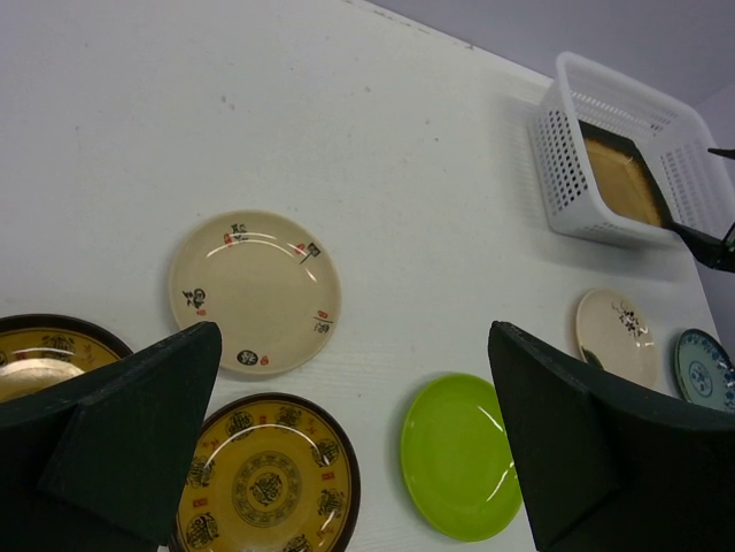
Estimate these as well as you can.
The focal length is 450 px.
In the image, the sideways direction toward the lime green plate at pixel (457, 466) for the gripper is right.
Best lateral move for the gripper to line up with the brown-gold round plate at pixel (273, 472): left.
